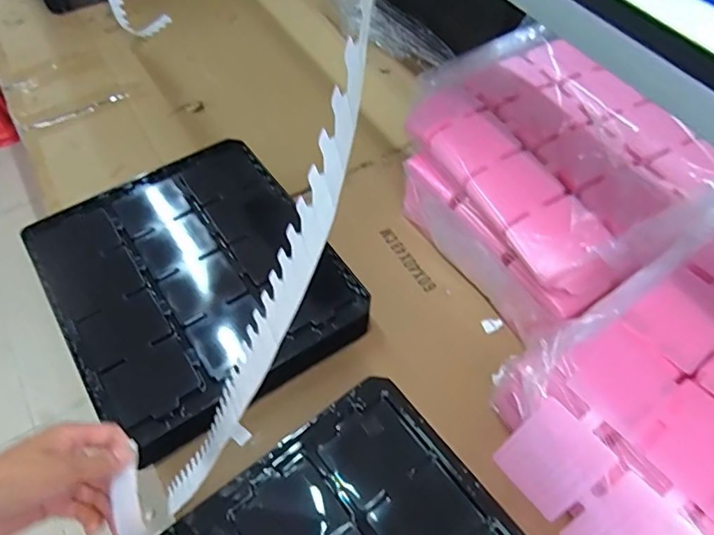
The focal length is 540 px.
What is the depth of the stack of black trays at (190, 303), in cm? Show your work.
Edges: (89, 397), (332, 246)
Real span ≈ 39.3 cm
Span in the image = sqrt((332 - 89)^2 + (397 - 246)^2) = 286 px
Depth = focal length * real span / span in the image = 540 * 39.3 / 286 = 74.2 cm
